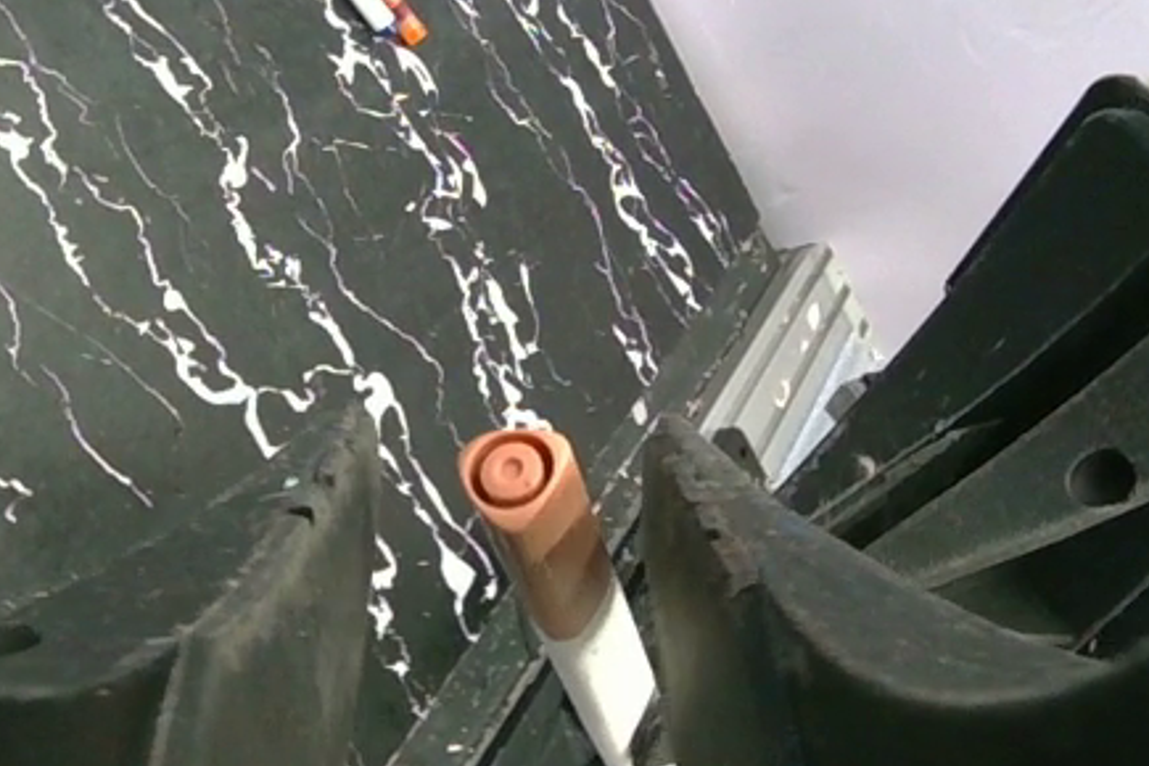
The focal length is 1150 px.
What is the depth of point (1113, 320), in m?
0.174
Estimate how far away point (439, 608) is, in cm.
43.5
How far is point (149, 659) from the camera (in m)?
0.068
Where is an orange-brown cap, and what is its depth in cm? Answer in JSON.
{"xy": [516, 460], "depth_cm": 11.9}
